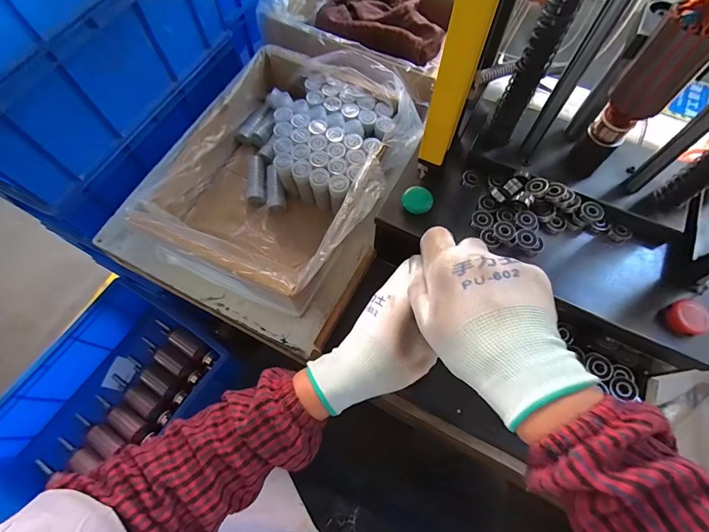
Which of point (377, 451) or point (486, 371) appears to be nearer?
point (486, 371)

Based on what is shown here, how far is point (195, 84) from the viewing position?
2.223 ft

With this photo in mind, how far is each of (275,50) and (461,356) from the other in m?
0.57

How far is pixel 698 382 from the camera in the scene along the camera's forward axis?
18.63 inches

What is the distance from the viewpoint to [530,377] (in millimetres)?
231

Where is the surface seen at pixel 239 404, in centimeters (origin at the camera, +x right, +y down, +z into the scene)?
(-10.1, 12.2, 31.4)

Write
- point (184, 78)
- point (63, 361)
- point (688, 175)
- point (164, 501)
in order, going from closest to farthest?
point (164, 501) → point (688, 175) → point (184, 78) → point (63, 361)

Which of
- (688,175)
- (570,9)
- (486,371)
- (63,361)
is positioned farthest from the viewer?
(63,361)

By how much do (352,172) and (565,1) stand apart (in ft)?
0.95

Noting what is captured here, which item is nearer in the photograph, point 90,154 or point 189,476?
point 189,476

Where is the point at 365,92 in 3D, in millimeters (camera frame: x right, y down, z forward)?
(18, -274, 566)

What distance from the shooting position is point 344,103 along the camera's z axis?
1.852ft

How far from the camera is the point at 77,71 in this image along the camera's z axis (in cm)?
48.3

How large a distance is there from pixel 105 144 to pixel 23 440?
74.1 cm

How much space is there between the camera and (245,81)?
22.42 inches

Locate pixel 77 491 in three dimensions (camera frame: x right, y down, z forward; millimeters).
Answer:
(-212, 173, 275)

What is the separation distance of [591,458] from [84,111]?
0.70 meters

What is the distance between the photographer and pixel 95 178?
1.855ft

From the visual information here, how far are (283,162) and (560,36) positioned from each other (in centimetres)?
35.4

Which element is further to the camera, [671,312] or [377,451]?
[377,451]

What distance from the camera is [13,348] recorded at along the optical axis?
1.39 meters

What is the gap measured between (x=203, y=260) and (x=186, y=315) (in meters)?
0.72

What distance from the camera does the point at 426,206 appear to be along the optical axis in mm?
444
